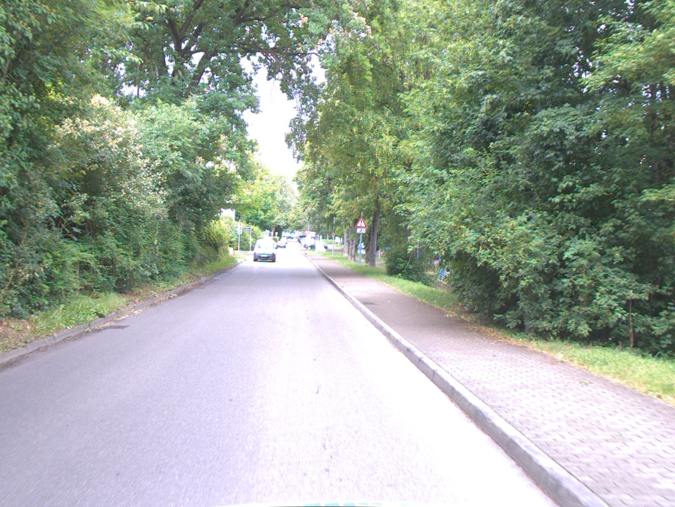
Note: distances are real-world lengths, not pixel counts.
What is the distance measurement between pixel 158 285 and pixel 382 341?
970 centimetres

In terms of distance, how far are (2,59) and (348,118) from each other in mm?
22761

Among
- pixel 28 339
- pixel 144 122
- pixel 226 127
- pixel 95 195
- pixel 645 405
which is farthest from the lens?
pixel 226 127

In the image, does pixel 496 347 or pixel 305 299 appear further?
pixel 305 299

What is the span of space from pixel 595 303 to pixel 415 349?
9.91ft

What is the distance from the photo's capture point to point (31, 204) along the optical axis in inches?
409

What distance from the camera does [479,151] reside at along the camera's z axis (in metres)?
13.3

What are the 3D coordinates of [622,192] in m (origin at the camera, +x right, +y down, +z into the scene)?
(4.41, -0.90, 10.65)

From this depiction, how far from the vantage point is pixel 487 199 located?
1262 cm

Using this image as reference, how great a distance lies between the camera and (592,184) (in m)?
10.4

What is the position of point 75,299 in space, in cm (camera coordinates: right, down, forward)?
(-554, 92, 1428)

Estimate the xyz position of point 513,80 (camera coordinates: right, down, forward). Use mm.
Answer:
(2818, -2633, 10974)

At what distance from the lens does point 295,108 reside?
3003 cm

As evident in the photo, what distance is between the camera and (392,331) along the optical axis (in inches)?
488

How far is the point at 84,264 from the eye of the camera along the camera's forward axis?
1498cm

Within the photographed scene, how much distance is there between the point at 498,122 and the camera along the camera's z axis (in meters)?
12.8

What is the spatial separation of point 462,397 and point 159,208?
12.4 metres

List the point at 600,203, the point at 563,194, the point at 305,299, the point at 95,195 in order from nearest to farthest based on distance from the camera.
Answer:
the point at 600,203 → the point at 563,194 → the point at 95,195 → the point at 305,299

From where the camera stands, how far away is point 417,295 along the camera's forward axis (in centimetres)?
2092

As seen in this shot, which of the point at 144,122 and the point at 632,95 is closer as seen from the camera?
the point at 632,95

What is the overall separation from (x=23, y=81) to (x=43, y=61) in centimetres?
202

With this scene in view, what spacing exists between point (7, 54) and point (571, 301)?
891 cm
